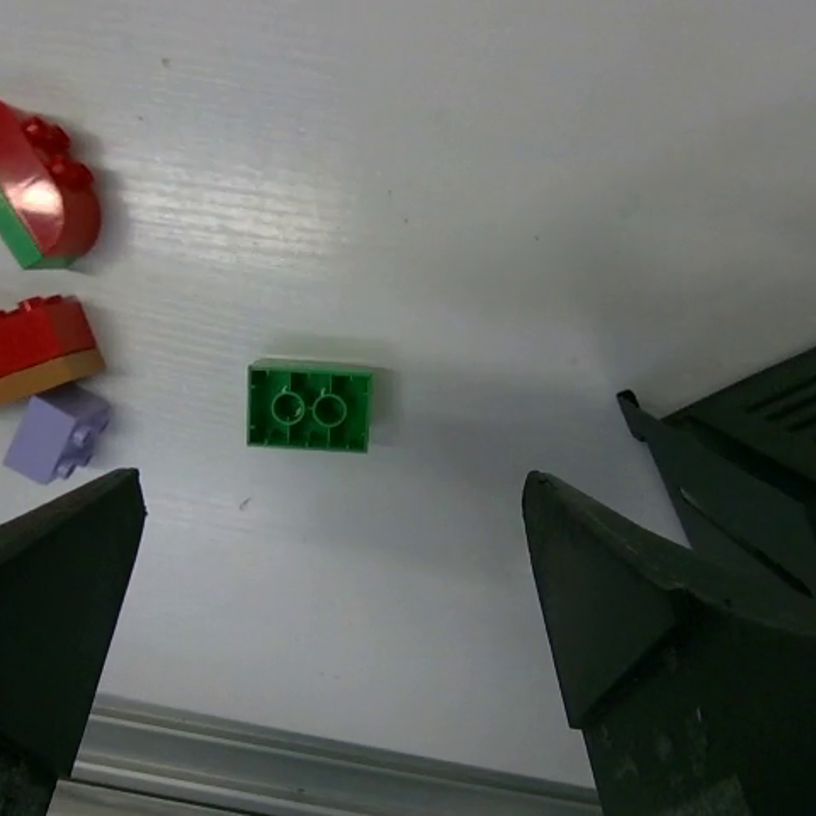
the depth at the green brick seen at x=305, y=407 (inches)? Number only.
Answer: 10.1
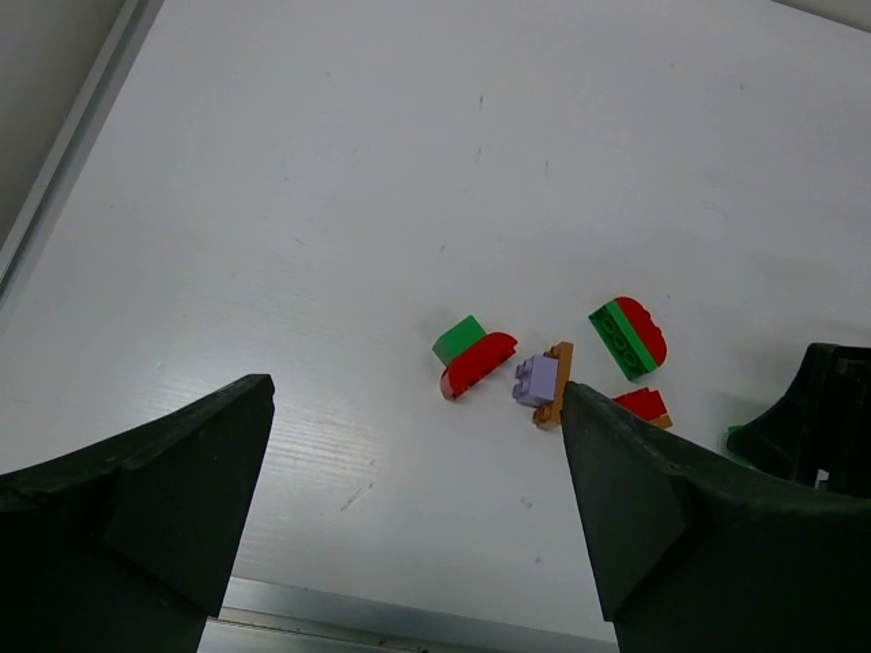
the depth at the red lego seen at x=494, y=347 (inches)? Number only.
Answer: 15.4
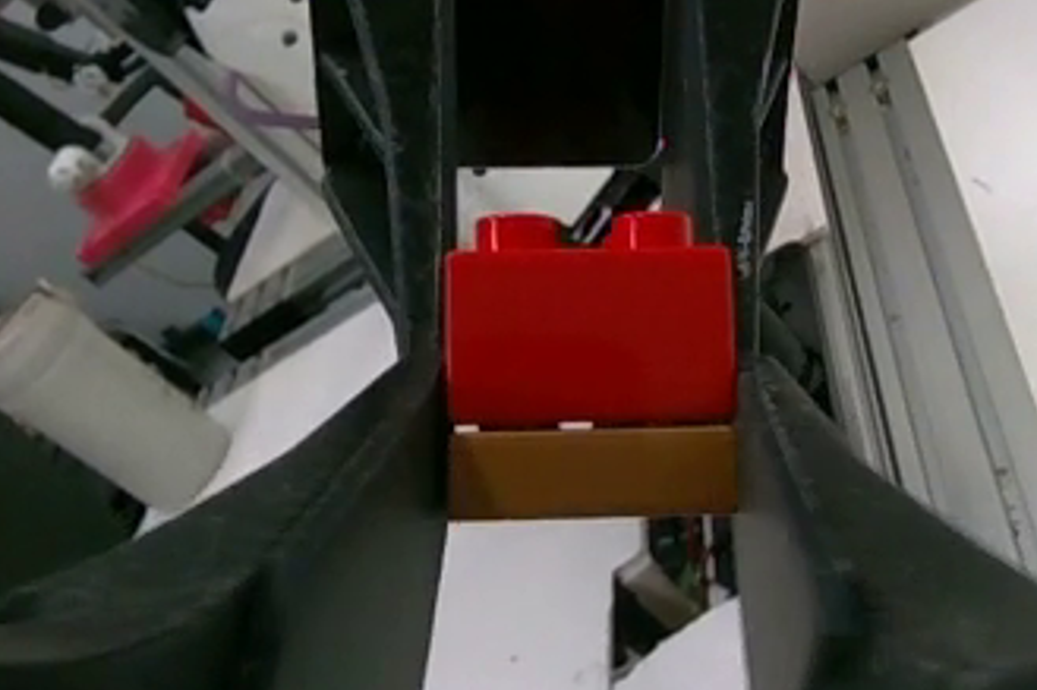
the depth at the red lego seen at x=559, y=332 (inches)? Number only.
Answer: 5.4
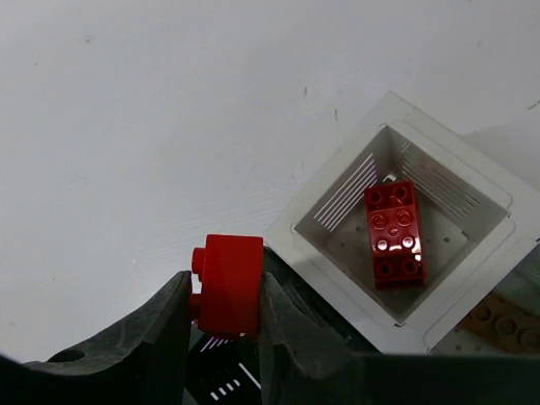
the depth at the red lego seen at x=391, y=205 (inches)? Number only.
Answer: 10.6
